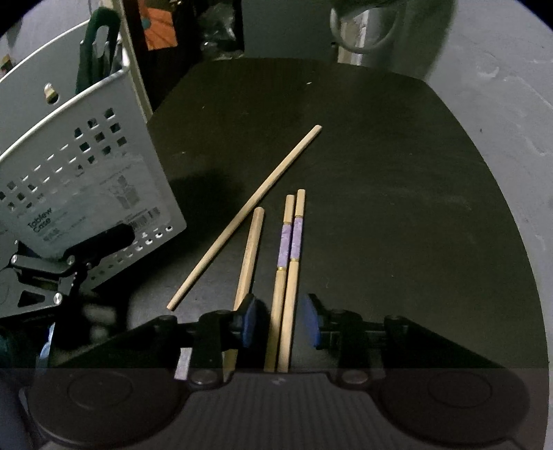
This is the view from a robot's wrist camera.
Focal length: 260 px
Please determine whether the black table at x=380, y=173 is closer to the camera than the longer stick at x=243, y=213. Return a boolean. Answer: false
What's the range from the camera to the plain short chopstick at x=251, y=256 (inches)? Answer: Maybe 7.4in.
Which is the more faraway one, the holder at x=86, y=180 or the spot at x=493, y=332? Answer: Probably the spot at x=493, y=332.
